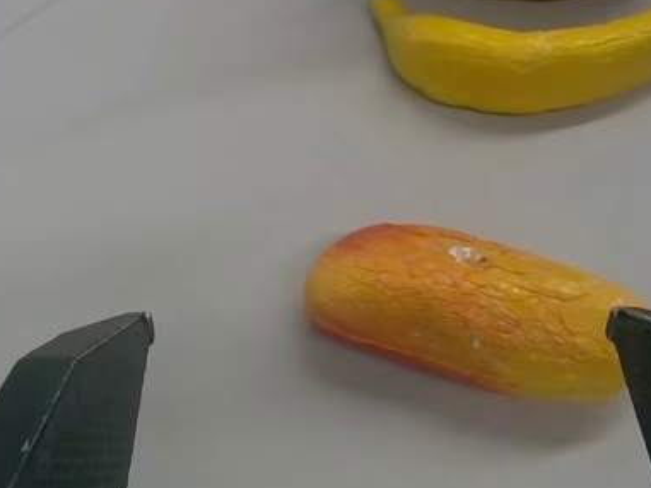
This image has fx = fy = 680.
Compute the depth of the point at (352, 101) in camera coordinates. [centimetres]
=> I'd estimate 28.7 cm.
Which has the lower depth value, the point at (523, 87) or the point at (407, 377)?
=> The point at (407, 377) is closer to the camera.
I need the actual distance from the point at (523, 87) to the point at (407, 377), not the on-screen one. [centimetres]
=> That's roughly 13.0 cm.
The point at (533, 65) is how far from the camera, in centimetres?
=> Close to 26.6 cm.
how far the point at (520, 336) from the point at (621, 53)
[centimetres]
=> My estimate is 13.8 cm.
